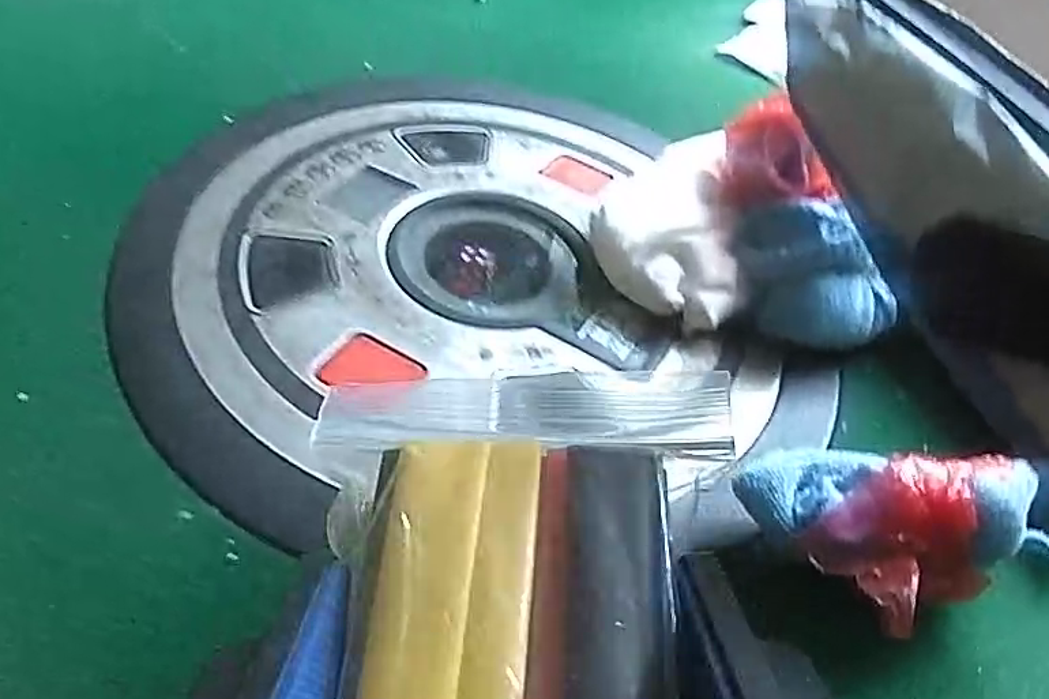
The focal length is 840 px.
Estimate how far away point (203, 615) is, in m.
0.17
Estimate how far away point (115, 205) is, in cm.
25.1
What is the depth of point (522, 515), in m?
0.11
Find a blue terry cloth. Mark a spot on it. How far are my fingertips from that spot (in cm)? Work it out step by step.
Where the fingertips would meet: pixel (505, 573), depth ≈ 13.1 cm
Blue terry cloth: pixel (816, 285), depth ≈ 24.2 cm
Ahead = object depth - fingertip depth = 24.2 - 13.1 = 11.1 cm
Right of the fingertips ≈ 9.4 cm
Down from the fingertips ≈ -5.6 cm
Straight-line distance = sqrt(ahead^2 + right^2 + down^2) = sqrt(11.1^2 + 9.4^2 + (-5.6)^2) = 15.6 cm
